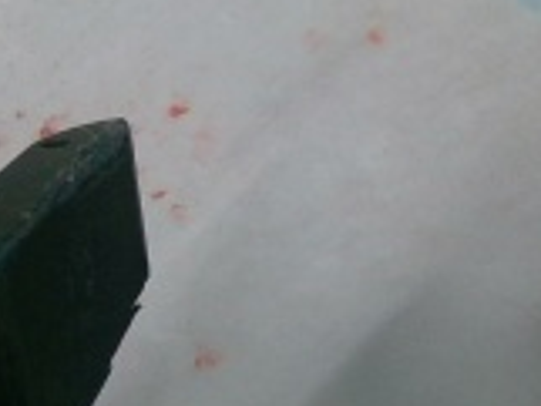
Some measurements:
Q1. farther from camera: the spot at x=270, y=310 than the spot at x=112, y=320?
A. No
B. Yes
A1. B

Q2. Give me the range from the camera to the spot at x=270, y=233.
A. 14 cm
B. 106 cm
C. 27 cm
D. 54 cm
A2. A

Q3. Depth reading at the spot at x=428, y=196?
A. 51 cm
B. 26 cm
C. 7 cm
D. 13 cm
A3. D

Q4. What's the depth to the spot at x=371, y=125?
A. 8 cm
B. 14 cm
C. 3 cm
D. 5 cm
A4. B

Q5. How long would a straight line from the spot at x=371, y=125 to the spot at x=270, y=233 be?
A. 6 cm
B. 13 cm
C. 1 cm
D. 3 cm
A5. D

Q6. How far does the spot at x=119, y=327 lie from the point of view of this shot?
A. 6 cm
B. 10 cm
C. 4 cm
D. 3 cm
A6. B

